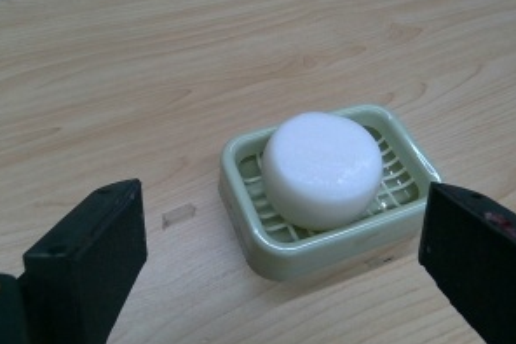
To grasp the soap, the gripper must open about 6 cm.
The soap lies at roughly 20 cm from the camera.
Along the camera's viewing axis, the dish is 19 cm out.
